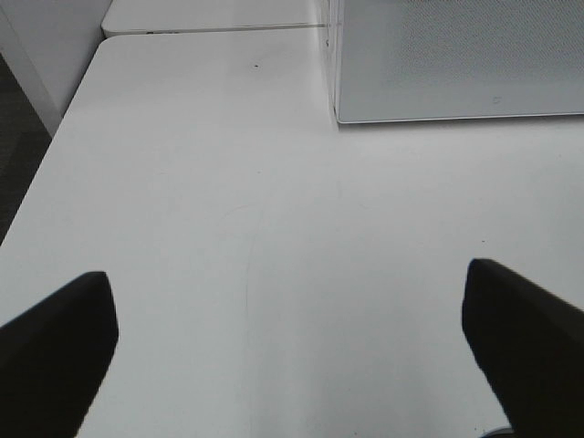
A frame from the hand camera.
**Question:** How far apart are the jaw tips and the microwave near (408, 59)? Measure in cm.
**Answer:** 41.0

